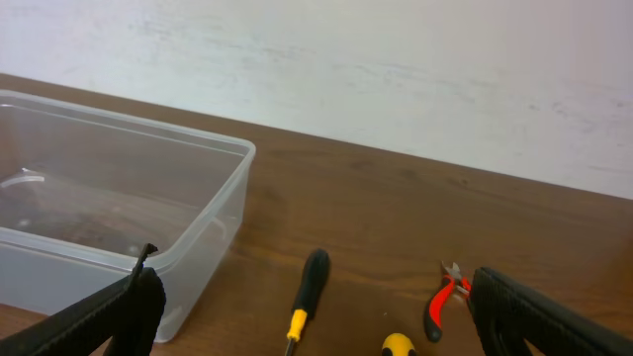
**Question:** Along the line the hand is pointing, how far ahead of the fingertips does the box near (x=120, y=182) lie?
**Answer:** 10.8 inches more.

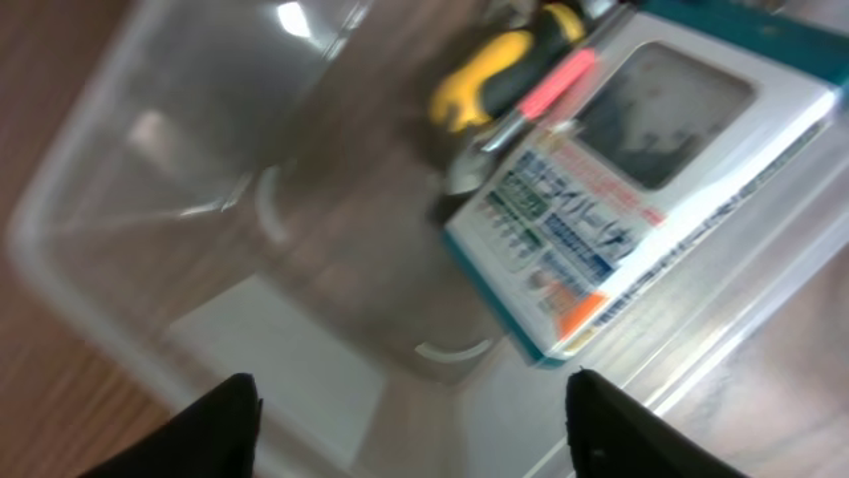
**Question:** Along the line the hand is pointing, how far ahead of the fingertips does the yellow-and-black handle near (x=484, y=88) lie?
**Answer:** 4.3 inches more.

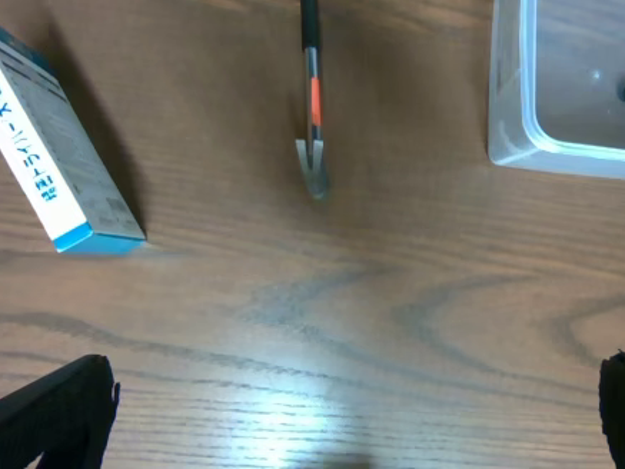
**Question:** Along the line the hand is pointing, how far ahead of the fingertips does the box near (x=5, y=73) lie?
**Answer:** 7.3 inches more.

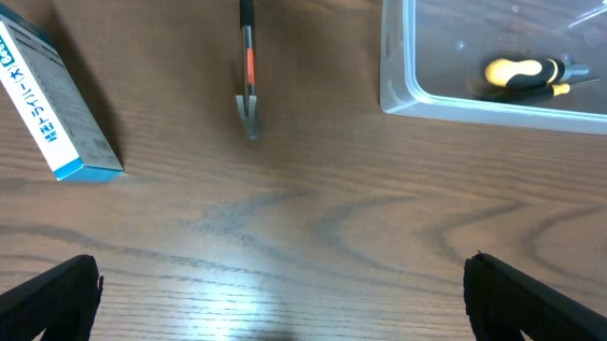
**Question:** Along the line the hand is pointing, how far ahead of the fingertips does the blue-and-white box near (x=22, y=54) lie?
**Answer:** 7.3 inches more.

